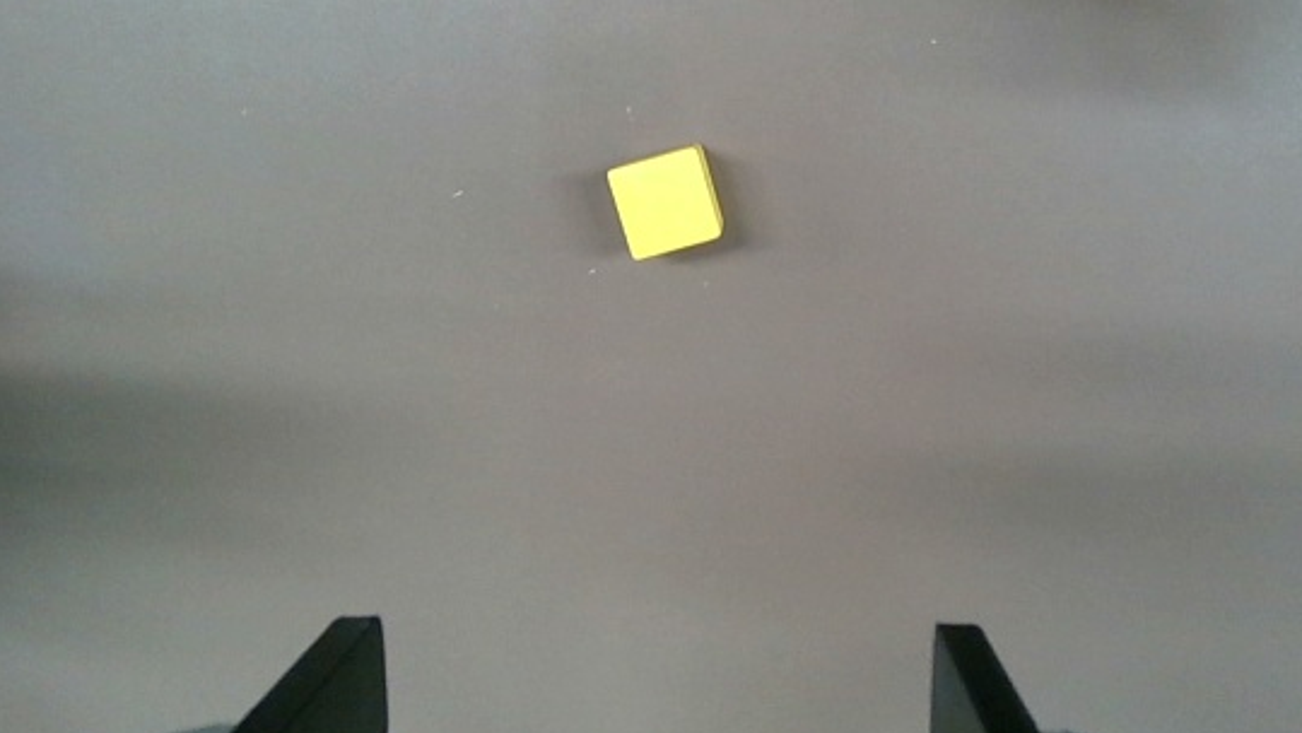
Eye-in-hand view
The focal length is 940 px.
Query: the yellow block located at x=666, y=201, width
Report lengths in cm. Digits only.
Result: 5.1
